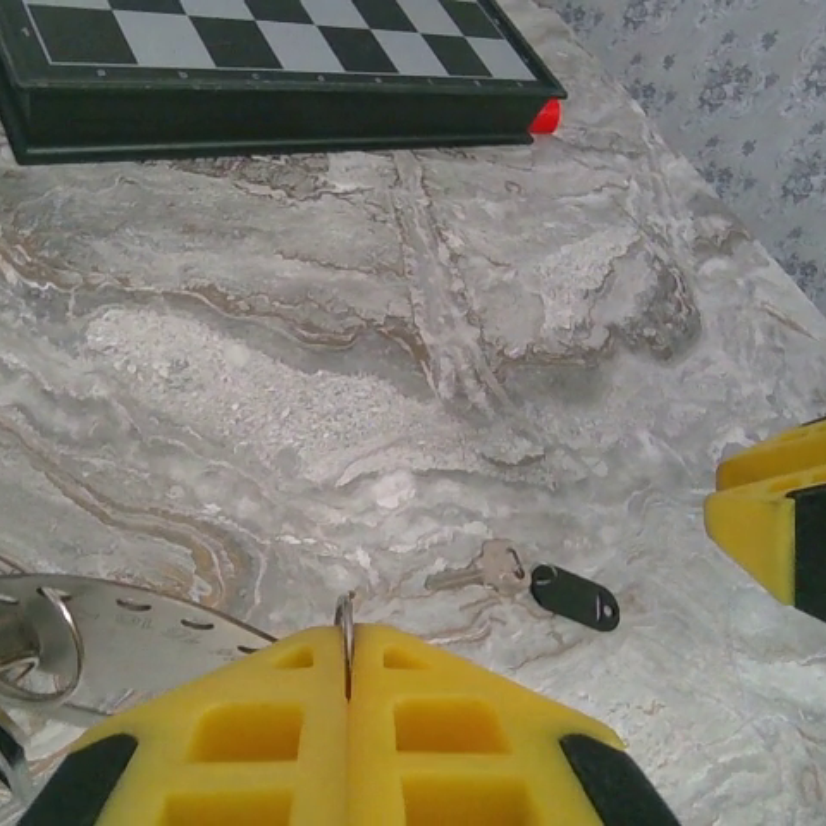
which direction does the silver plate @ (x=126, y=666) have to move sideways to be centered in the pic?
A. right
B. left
A

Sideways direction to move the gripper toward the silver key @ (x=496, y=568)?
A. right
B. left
A

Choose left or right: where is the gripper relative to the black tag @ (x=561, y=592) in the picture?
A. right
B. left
B

